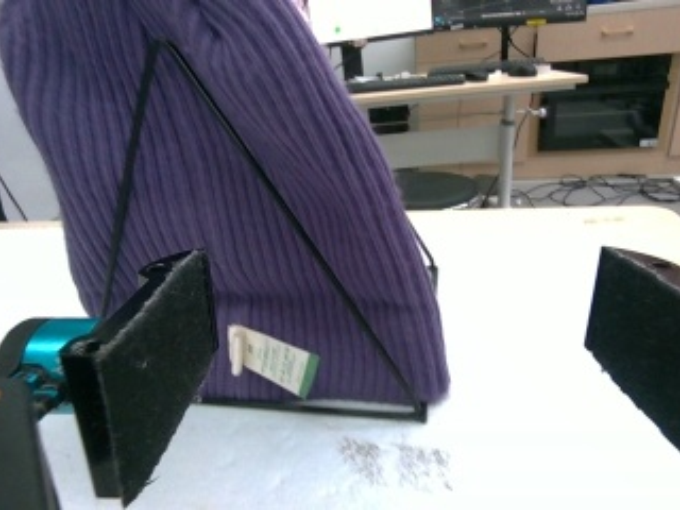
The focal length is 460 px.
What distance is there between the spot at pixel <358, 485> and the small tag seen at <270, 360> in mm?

71

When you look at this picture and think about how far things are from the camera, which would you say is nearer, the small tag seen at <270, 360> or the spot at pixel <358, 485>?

spot at pixel <358, 485>

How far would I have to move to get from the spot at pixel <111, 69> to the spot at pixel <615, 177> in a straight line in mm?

2652

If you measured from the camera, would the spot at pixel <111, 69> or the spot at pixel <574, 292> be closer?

spot at pixel <111, 69>

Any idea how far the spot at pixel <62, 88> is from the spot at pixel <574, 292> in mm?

318

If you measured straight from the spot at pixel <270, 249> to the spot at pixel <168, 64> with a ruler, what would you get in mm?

88

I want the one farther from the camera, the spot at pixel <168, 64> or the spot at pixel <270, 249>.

spot at pixel <270, 249>

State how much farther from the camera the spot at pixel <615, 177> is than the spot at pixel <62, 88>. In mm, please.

2142

